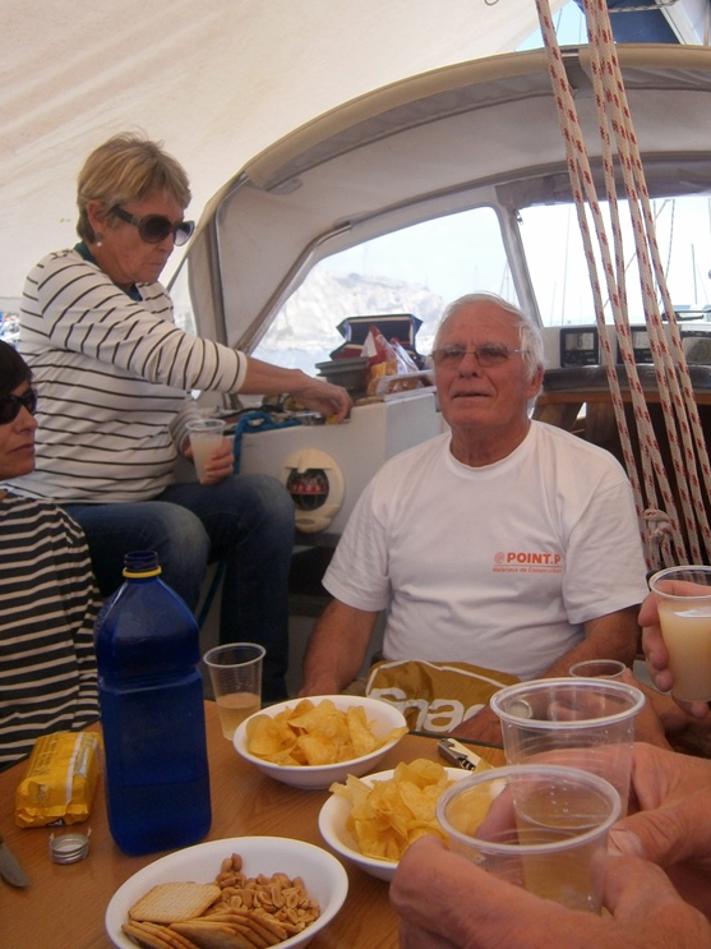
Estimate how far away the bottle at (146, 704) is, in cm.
88.8
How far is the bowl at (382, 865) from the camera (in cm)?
86.0
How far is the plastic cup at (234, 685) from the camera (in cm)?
110.9
